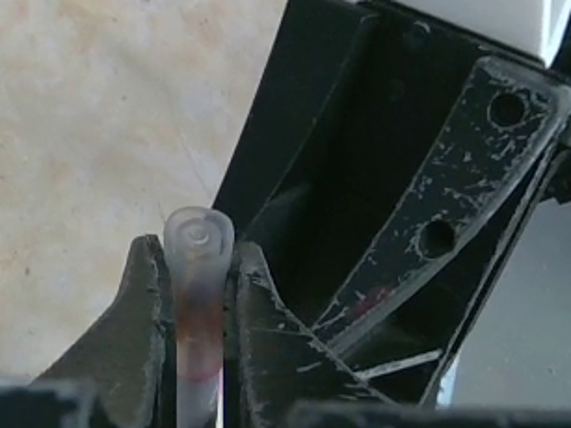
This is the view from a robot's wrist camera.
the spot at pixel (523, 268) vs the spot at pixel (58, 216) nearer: the spot at pixel (58, 216)
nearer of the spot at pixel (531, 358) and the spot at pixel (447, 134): the spot at pixel (447, 134)
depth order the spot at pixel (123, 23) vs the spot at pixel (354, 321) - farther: the spot at pixel (123, 23)
